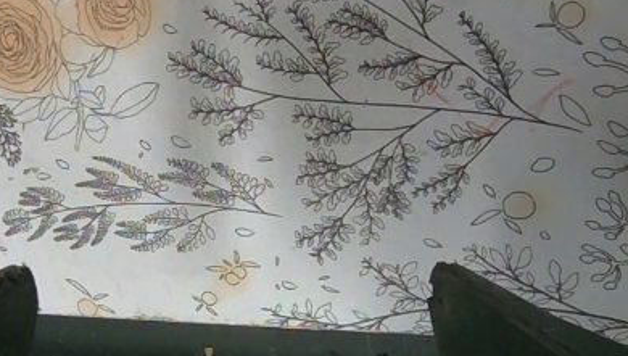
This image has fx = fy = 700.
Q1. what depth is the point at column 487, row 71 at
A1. About 20.1 cm.

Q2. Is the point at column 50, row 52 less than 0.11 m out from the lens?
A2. Nope

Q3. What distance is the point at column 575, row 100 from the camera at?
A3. 19.9 cm.

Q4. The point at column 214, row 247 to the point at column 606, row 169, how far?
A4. About 12.3 cm.

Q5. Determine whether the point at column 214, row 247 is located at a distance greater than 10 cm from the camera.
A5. Yep

